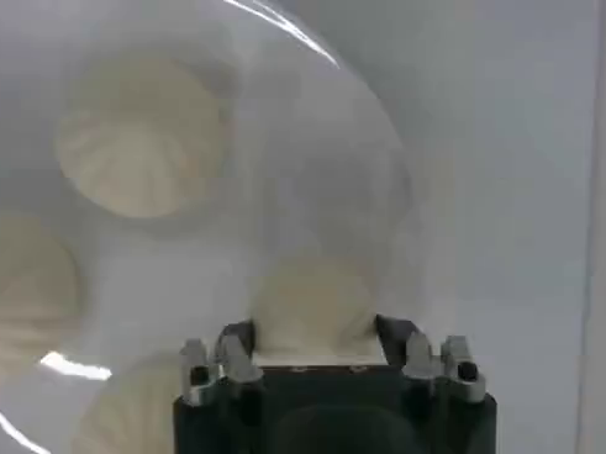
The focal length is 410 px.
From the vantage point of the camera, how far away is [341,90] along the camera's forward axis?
24.6 cm

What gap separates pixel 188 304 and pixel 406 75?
0.204 m

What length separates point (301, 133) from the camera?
0.804ft

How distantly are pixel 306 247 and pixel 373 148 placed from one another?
0.242 feet

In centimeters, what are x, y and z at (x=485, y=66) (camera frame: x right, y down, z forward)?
(13.1, -11.5, 29.3)

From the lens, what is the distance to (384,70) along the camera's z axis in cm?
27.2

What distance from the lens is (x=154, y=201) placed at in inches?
8.86

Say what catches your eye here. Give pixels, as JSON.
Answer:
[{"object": "baozi", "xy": [314, 300]}]

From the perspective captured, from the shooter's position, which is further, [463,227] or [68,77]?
[463,227]

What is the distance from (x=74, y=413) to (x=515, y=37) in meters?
0.378

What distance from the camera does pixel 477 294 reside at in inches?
11.64

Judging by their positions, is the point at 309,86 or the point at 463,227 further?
the point at 463,227

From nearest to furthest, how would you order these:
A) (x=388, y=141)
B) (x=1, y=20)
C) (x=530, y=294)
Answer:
(x=1, y=20) < (x=388, y=141) < (x=530, y=294)

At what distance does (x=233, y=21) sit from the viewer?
225mm

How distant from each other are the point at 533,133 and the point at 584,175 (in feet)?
0.191

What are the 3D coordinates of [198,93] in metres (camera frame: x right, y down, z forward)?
(-0.058, -0.074, 0.227)

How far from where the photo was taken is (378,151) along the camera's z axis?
25.6cm

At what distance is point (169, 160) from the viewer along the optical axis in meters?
0.224
